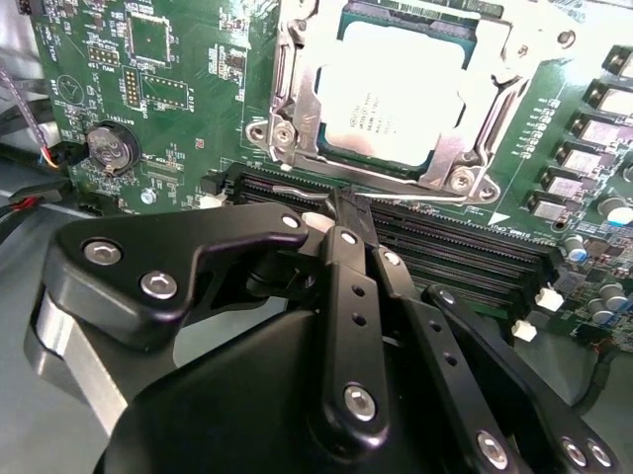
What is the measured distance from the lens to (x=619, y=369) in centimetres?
17.8

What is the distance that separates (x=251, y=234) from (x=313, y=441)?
53 millimetres

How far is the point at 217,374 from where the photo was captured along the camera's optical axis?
65 millimetres

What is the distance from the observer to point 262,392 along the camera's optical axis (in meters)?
0.07

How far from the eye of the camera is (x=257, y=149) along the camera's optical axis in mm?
163

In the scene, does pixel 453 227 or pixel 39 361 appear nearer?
pixel 39 361

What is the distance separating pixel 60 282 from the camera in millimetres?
69

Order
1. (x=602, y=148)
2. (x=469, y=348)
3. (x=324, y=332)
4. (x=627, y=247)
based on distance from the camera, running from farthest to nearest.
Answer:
1. (x=627, y=247)
2. (x=602, y=148)
3. (x=469, y=348)
4. (x=324, y=332)

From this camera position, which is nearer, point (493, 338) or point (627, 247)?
point (493, 338)

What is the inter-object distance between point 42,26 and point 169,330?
0.501ft

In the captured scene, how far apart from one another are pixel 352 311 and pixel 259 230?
33 millimetres

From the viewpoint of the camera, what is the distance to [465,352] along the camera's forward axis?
104 mm

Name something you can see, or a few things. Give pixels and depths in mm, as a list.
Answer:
- square silvery-grey cpu (397, 94): 130 mm

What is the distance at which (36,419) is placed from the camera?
0.403 ft

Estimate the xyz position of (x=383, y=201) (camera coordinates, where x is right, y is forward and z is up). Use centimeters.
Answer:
(2.8, 16.3, 1.4)

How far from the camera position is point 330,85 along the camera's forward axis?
0.13 metres

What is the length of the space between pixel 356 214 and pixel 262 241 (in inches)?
1.88

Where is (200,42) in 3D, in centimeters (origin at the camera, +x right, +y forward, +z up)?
(-4.2, 14.2, 7.0)
